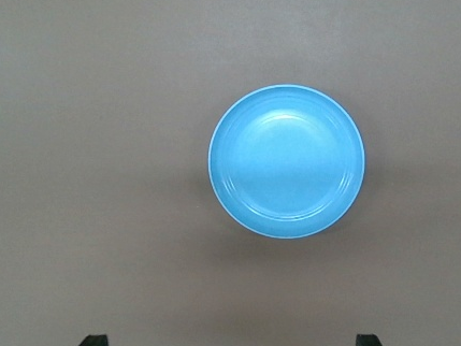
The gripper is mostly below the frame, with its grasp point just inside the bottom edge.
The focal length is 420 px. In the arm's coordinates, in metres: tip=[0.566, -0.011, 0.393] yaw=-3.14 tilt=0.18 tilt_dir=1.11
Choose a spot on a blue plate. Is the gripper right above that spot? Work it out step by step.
Blue plate: pixel (286, 149)
Spot straight below the gripper: (276, 158)
Gap right in the image: about 0.013 m
Gap up in the image: about 0.012 m
Image right, in the arm's axes = (cos(yaw), sin(yaw)) = (cos(-3.14), sin(-3.14)) = (-1.000, -0.002)
Image up, in the arm's axes = (-sin(yaw), cos(yaw)) = (0.002, -1.000)
Move = gap right * image right + gap up * image up = 0.013 * (-1.000, -0.002) + 0.012 * (0.002, -1.000) = (-0.013, -0.012) m
Target = tip + move = (0.566, -0.011) + (-0.013, -0.012) = (0.553, -0.023) m
Distance to move = sqrt((-0.013)^2 + (-0.012)^2) = 0.018 m
Lined up (within 0.02 m)? 0.018 < 0.02, so yes
